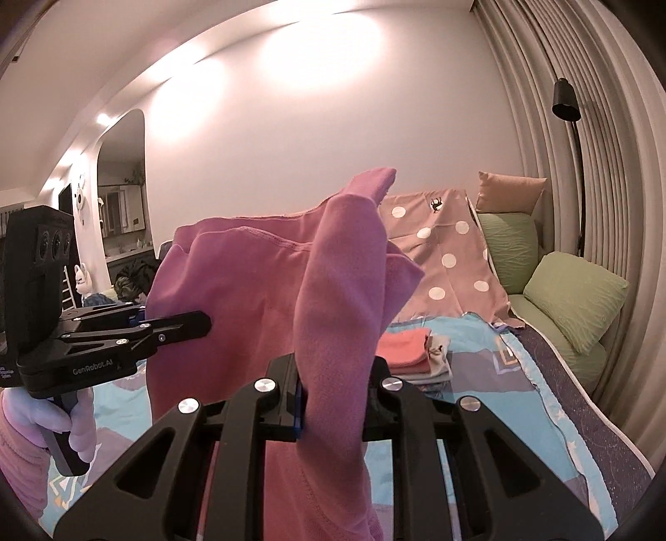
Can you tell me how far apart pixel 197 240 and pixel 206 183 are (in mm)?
1632

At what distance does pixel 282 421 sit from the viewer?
6.6 cm

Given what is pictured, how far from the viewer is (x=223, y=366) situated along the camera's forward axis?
158mm

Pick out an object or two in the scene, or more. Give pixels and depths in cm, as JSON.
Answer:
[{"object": "blue bedspread", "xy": [478, 374], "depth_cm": 46.1}]

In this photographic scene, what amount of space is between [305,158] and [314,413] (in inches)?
57.96

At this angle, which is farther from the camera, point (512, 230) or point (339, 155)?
point (339, 155)

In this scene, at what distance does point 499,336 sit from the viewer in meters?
0.599

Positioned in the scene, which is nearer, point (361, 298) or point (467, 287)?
point (361, 298)

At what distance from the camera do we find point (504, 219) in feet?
3.434

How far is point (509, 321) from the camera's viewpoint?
71.4cm

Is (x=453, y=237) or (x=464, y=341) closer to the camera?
(x=464, y=341)

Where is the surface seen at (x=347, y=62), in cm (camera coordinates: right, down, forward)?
(11.0, -128.3, 119.7)

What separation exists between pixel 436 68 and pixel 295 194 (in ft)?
3.950

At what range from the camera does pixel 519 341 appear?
577 millimetres

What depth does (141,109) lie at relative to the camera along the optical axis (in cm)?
154.6

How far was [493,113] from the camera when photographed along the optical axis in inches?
42.62

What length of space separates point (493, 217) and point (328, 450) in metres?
1.335

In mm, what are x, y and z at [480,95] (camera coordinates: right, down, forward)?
(914, -1057, 1070)
